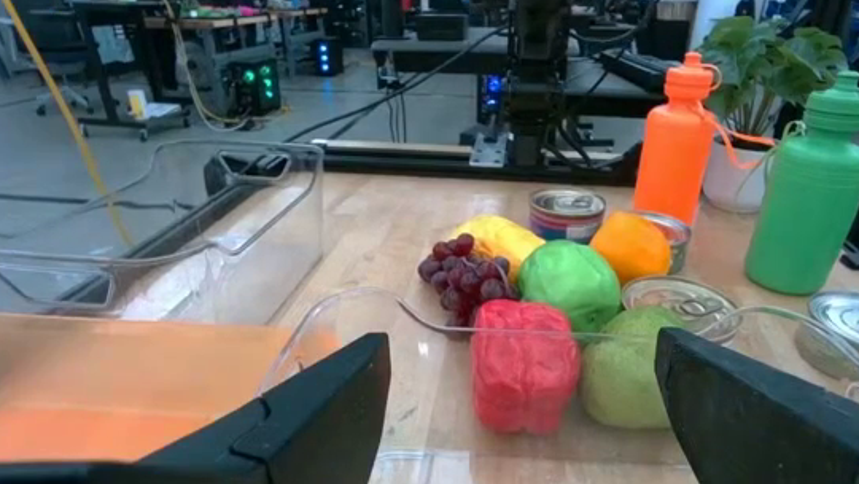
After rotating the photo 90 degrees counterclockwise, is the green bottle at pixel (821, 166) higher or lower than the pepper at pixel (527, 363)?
Higher
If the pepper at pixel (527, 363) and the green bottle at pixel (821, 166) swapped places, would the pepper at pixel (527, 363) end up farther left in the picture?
No
